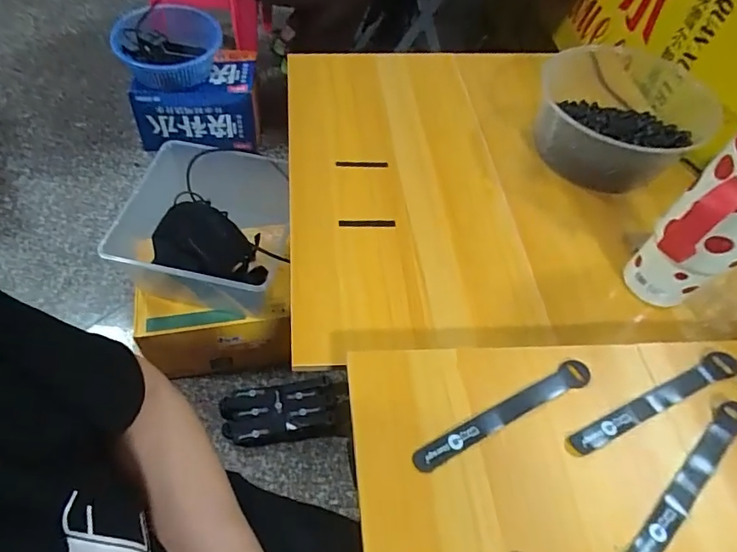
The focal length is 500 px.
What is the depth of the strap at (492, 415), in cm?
46.2
